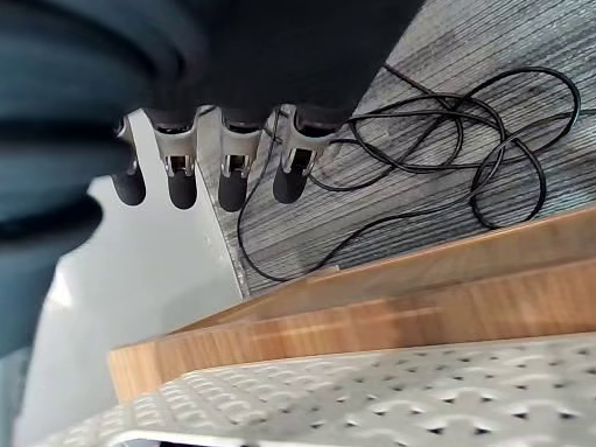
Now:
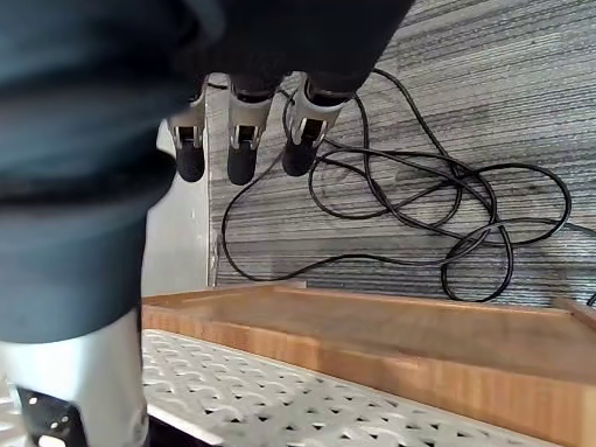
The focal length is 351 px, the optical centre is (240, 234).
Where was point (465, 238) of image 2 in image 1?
[483, 164]
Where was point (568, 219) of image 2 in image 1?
[582, 107]
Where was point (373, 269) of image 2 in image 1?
[401, 228]
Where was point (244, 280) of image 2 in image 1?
[276, 284]
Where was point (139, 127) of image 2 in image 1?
on the gripper
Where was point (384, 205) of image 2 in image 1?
[387, 164]
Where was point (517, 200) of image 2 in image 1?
[520, 107]
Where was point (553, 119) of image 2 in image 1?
[524, 17]
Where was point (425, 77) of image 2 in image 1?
hidden
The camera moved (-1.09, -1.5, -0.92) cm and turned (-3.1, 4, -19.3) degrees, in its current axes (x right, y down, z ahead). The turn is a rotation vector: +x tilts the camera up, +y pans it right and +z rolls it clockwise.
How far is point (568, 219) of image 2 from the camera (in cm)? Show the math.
Same point in image 1: (582, 107)
Lens distortion: small
Without the rotation = (582, 107) rotated by (3.1, -4, 19.3) degrees = (565, 205)
Disparity in y = 205 - 219 = -14 px
Pixels from centre = 205 - 234 = -29 px
Depth = (focal length · move down - pixels from centre · move ahead) / disparity = (351 · (-1.5) - (-29) · (-0.92)) / (-14) = (-526.5 - 26.68) / (-14) = -553.18 / (-14) = 39.5 cm
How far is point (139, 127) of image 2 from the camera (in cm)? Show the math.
Same point in image 1: it moves with the camera, so can't triangulate
Depth by eye ≈ 4.8 cm
